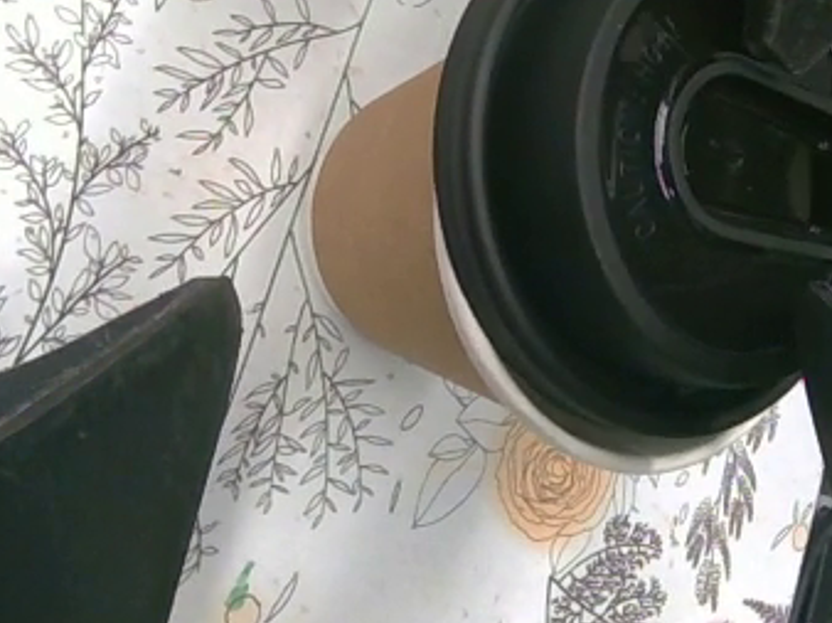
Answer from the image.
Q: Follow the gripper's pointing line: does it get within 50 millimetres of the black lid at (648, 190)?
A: yep
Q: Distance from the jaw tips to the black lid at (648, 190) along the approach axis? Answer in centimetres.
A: ~0.6 centimetres
